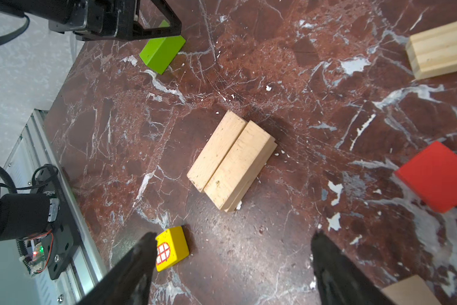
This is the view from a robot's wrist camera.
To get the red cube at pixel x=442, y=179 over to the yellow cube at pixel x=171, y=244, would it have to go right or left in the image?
left

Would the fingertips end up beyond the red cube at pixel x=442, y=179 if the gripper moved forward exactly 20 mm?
no

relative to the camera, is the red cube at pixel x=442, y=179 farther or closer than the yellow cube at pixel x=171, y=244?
closer

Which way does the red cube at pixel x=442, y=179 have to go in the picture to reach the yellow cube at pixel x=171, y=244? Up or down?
down

